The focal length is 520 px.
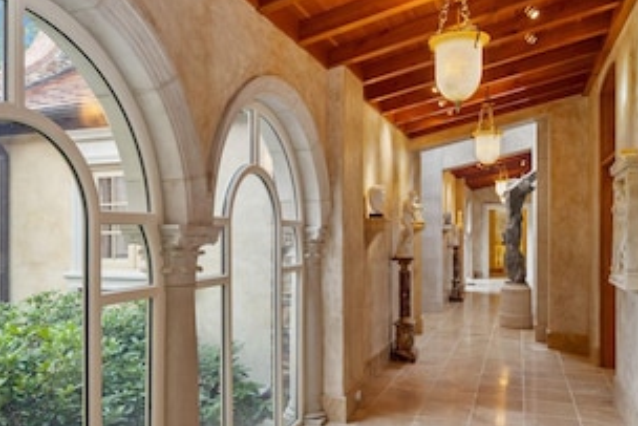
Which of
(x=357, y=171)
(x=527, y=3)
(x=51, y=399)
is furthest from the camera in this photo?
(x=357, y=171)

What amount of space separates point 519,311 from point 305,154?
6.23m

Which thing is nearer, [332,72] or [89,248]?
[89,248]

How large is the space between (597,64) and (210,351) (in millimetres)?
5394

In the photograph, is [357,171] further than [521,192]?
No

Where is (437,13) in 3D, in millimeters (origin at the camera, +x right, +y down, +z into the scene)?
(916, -1558, 4244)

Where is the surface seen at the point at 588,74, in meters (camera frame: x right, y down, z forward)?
(3.26, -1.67, 6.62)

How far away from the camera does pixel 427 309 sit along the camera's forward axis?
1096 cm

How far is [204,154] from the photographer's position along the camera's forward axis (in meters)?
2.70

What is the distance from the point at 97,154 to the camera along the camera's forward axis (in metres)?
2.31

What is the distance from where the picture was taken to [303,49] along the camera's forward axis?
409 centimetres

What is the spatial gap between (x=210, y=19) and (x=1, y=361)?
1971 millimetres

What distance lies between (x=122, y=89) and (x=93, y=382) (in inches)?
51.6

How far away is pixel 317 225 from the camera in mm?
4355

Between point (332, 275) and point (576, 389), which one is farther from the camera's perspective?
point (576, 389)

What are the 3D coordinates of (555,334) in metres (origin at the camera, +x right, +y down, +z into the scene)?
(3.15, 1.66, 7.13)

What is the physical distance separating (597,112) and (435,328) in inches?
166

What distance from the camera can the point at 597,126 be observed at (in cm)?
628

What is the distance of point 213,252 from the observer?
10.4 ft

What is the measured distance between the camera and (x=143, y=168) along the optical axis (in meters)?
2.51

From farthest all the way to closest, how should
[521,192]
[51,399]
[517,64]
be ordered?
[521,192], [517,64], [51,399]

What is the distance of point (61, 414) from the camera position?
209 cm

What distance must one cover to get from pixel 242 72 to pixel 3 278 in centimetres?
183
